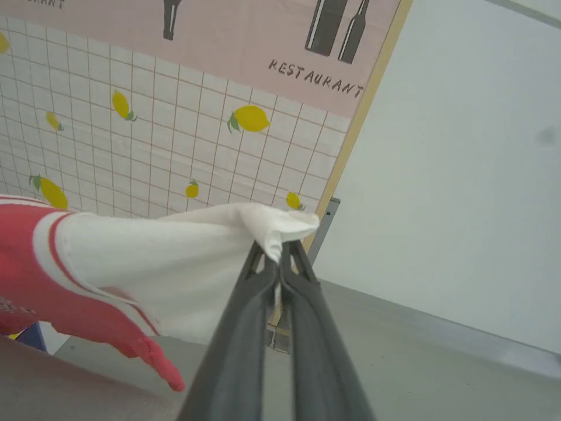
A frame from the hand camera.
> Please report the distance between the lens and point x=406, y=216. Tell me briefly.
82.1 cm.
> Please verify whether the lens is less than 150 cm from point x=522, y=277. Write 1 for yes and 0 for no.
1
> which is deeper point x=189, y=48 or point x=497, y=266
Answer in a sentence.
Point x=497, y=266, it's more distant.
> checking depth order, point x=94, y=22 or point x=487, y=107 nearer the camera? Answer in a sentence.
Point x=94, y=22 is nearer the lens.
